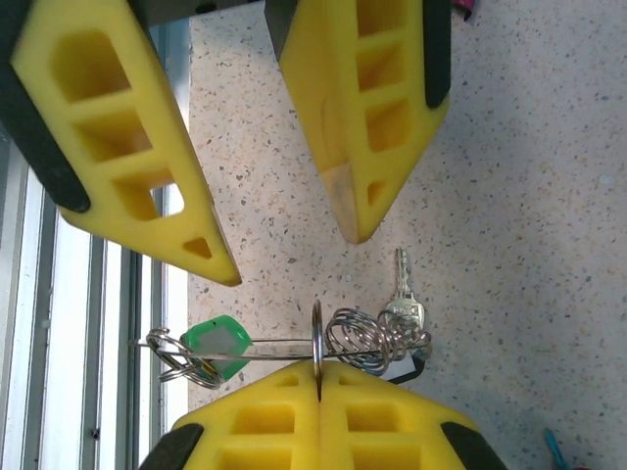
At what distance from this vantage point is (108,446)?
0.680ft

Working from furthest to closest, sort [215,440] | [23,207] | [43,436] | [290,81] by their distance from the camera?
[23,207]
[43,436]
[290,81]
[215,440]

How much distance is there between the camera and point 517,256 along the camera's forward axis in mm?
247

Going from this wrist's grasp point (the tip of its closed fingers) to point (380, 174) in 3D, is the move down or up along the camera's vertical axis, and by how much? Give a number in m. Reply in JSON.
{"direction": "up", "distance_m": 0.049}

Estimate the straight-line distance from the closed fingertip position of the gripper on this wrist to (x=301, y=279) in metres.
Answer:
0.141

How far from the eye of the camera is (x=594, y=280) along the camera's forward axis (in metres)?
0.247

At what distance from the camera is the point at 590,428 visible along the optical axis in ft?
0.748

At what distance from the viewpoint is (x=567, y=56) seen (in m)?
0.282

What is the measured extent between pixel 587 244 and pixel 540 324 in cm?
6.5

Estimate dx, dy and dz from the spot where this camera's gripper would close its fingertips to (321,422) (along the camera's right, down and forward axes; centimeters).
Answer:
(0.0, -0.4, -2.9)

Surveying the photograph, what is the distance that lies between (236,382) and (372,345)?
3.20 inches

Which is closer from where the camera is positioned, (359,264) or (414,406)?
(414,406)

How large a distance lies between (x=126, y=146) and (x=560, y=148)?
28.6 centimetres

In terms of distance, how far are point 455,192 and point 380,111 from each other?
0.611 ft

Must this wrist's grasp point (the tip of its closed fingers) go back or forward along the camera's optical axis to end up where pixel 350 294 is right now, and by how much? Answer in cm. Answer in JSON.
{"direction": "forward", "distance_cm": 14.1}

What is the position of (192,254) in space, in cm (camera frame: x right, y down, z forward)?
(-2.6, 0.3, 8.1)

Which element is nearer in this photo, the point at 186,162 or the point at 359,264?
the point at 186,162

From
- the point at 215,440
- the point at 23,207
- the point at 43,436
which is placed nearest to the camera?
the point at 215,440

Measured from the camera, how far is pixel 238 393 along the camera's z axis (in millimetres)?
74

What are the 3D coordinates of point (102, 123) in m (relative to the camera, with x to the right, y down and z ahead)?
(-0.038, -0.021, 0.068)

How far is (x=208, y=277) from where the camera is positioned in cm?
8.6

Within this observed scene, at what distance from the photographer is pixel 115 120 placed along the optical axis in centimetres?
6.9

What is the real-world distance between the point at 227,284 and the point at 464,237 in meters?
0.197

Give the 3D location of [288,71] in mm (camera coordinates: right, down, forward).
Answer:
(-8, -49, 111)

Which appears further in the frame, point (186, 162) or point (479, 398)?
point (479, 398)

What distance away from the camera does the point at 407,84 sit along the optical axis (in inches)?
3.14

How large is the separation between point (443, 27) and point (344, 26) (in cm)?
2.2
